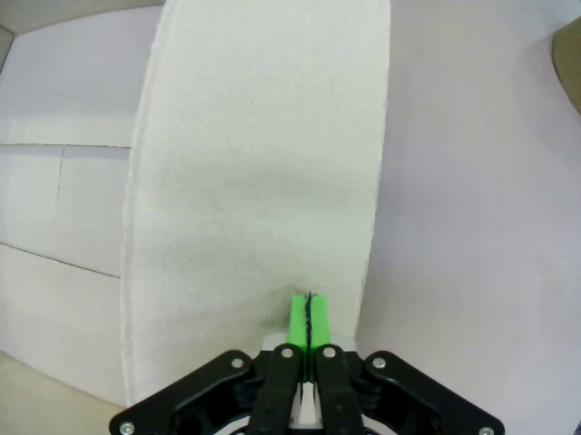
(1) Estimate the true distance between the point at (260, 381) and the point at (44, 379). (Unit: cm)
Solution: about 29.0 centimetres
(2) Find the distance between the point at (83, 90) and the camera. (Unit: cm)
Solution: about 21.2 centimetres
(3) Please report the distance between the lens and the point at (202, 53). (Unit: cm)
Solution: about 11.7 centimetres
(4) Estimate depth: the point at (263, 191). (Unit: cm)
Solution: about 12.7 centimetres
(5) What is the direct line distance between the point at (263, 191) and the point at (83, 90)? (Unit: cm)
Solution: about 20.5 centimetres
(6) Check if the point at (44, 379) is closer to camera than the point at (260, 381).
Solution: no
